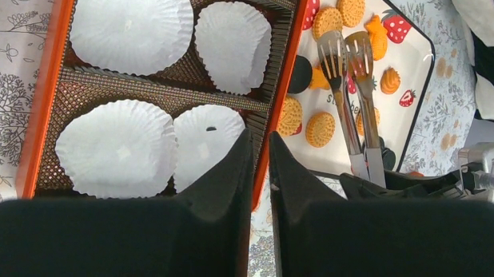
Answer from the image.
Q: If you stood where the camera is, facing the same way, which way, right or left, would you turn your head to look straight at the white paper liner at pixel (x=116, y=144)?
A: left
Q: For the orange box at pixel (x=57, y=61) to come early in a sideways sweep across the picture, which side should the sweep start on, right or left?
A: left
Q: Cropping away the half of the image without the part of the orange box at pixel (x=57, y=61), which half would be kept, left or right?
A: left
